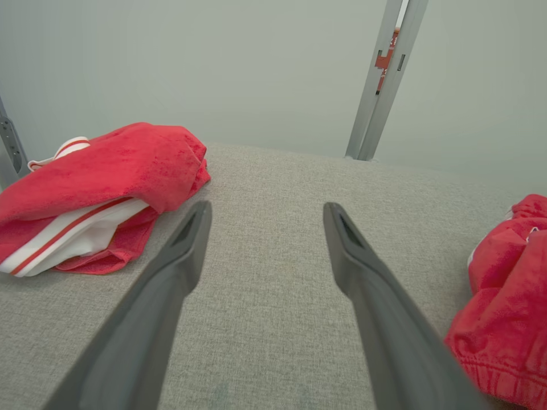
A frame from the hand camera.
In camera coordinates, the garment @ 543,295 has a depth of 16.0 cm.
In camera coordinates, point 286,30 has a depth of 58.9 cm.
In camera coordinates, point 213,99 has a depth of 68.0 cm.
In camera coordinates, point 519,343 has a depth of 15.9 cm.
